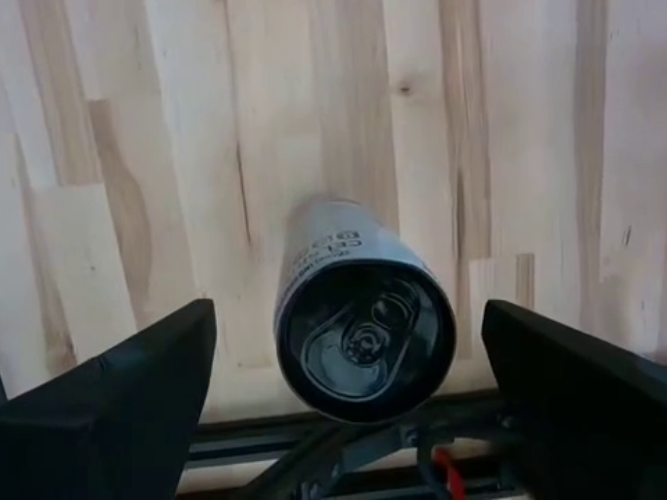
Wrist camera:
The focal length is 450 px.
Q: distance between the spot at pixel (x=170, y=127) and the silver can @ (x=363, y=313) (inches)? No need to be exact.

They're about 7 inches apart.

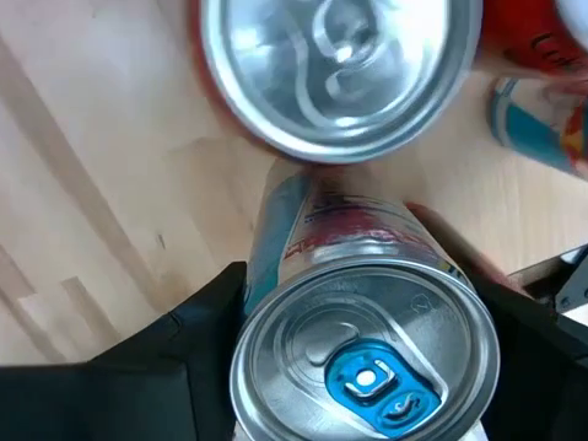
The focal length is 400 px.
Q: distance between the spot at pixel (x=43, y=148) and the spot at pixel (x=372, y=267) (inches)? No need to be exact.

They're about 9 inches apart.

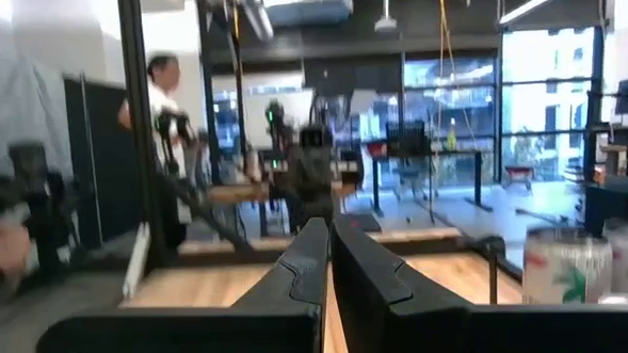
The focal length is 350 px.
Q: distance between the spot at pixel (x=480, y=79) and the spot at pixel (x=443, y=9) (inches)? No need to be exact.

They're about 36 inches apart.

